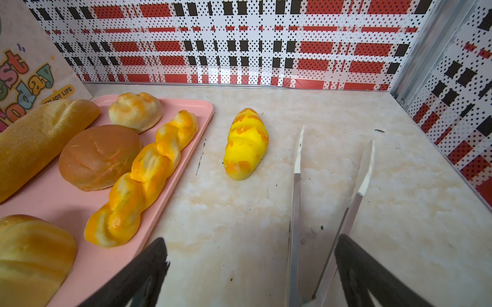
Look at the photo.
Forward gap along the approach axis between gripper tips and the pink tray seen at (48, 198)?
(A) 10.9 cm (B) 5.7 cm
A
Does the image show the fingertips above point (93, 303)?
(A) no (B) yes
B
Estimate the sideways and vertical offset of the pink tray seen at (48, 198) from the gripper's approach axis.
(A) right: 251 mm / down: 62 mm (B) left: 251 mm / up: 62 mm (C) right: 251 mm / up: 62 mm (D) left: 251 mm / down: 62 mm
D
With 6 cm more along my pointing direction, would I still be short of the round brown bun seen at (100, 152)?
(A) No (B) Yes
B
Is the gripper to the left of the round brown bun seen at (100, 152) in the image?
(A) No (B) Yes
A
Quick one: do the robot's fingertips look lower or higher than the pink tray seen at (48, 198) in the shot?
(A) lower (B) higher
A
